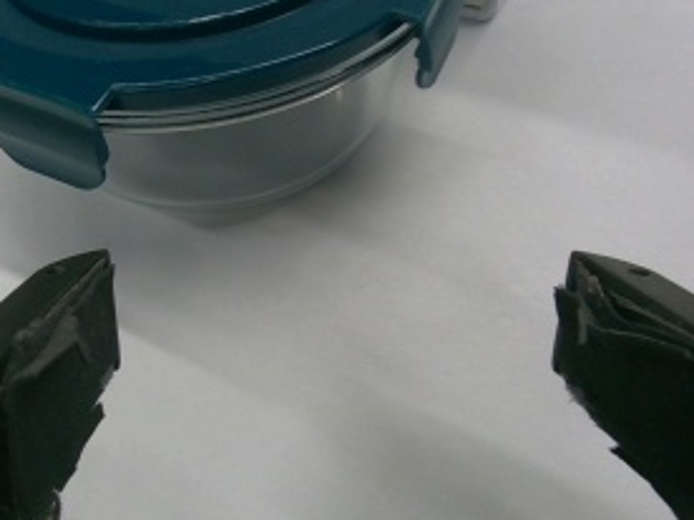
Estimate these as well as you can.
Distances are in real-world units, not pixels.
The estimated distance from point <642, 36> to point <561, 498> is 18.2 centimetres.
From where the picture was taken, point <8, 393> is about 5.9 centimetres away.
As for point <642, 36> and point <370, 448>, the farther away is point <642, 36>.
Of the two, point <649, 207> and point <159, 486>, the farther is point <649, 207>.
